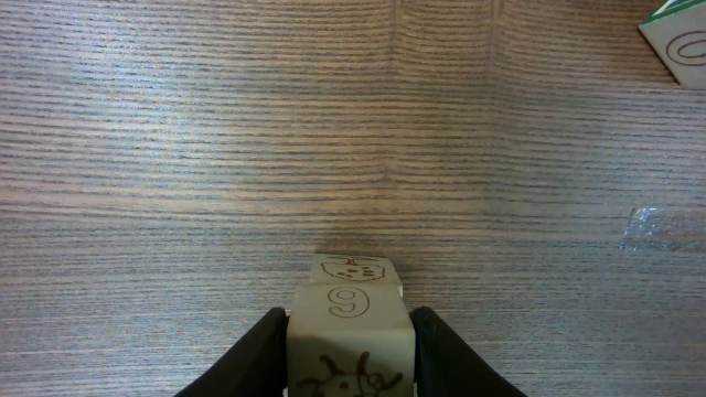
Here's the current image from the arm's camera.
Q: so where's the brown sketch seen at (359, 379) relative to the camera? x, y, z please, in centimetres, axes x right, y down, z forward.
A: (0.1, 4.2, 8.3)
